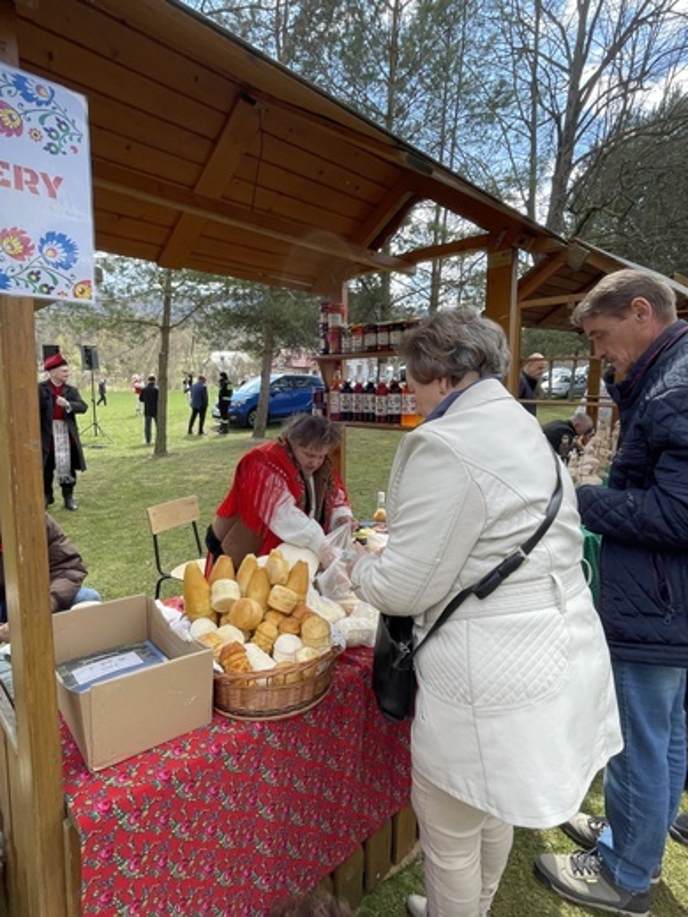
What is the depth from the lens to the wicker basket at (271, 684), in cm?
155.6
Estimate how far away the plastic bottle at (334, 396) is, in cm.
344.9
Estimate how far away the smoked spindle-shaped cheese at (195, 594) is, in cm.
179.4
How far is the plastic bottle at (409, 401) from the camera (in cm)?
306.5
